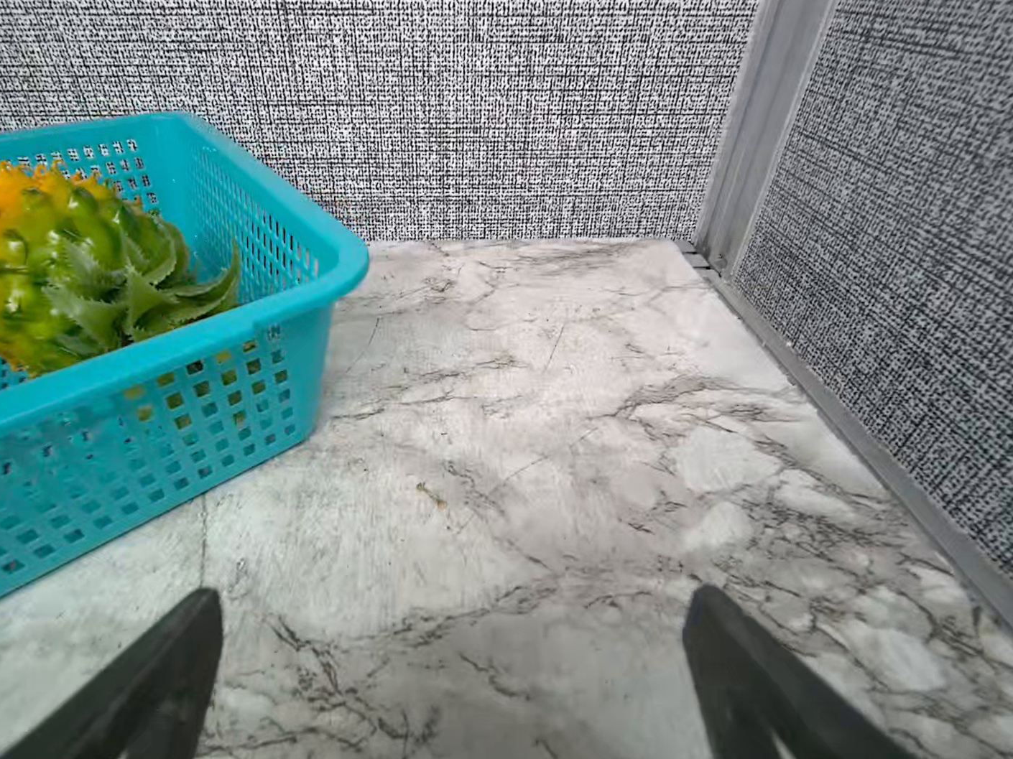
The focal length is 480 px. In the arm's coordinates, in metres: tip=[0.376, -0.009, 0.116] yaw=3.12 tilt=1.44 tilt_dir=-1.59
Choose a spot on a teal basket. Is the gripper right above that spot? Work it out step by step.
Teal basket: pixel (44, 494)
Where the gripper would land: below the image
Offset right in the image ~ -0.157 m
Offset up in the image ~ 0.069 m
Image right, in the arm's axes = (cos(yaw), sin(yaw)) = (cos(3.12), sin(3.12)) = (-1.000, 0.022)
Image up, in the arm's axes = (-sin(yaw), cos(yaw)) = (-0.022, -1.000)
Move = offset right * image right + offset up * image up = -0.157 * (-1.000, 0.022) + 0.069 * (-0.022, -1.000) = (0.155, -0.072) m
New position = tip + move = (0.376, -0.009) + (0.155, -0.072) = (0.531, -0.081) m
Length of the move = sqrt(0.155**2 + (-0.072)**2) = 0.171 m
Lined up (within 0.02 m)? 0.171 >= 0.02, so no
